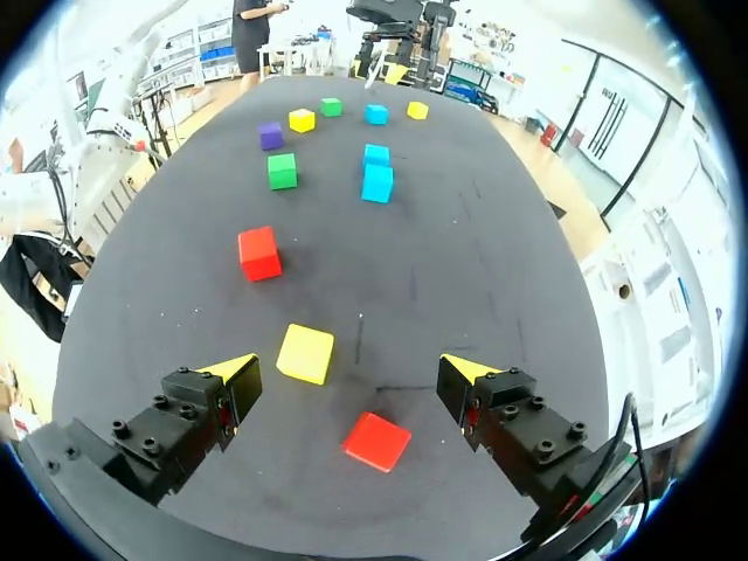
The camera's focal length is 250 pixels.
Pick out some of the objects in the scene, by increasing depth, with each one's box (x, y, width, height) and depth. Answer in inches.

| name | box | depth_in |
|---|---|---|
| red box | [342, 413, 69, 59] | 4.7 |
| yellow cube | [276, 324, 58, 62] | 5.6 |
| red box | [238, 226, 44, 56] | 7.0 |
| green cube | [268, 153, 30, 38] | 9.5 |
| blue cube | [361, 165, 33, 38] | 9.7 |
| blue cube | [363, 144, 27, 24] | 10.7 |
| purple cube | [258, 123, 26, 28] | 11.4 |
| yellow cube | [289, 109, 27, 24] | 12.9 |
| blue cube | [365, 104, 23, 21] | 14.7 |
| green cube | [321, 98, 21, 19] | 14.8 |
| yellow cube | [407, 102, 22, 18] | 16.6 |

